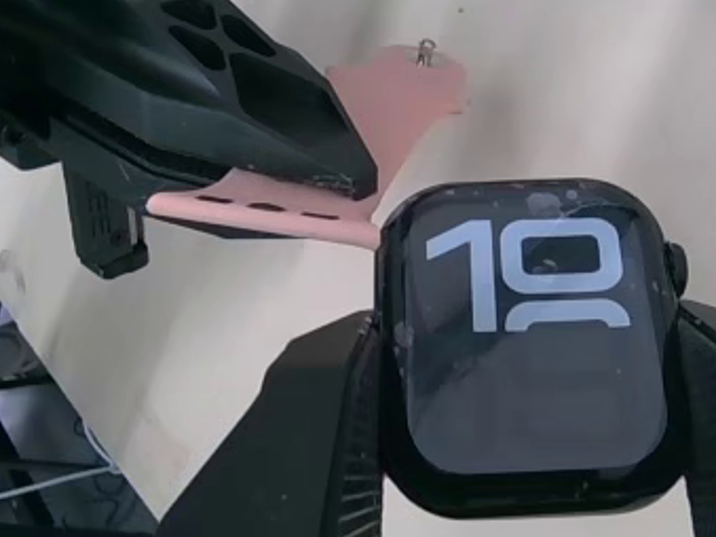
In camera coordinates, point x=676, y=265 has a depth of 9.7 cm.
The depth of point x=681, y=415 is 8.5 cm.
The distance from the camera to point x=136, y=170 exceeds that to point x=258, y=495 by 6.1 cm.
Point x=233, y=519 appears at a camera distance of 6.5 cm.
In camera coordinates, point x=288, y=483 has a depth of 6.7 cm.
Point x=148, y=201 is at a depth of 12.5 cm.
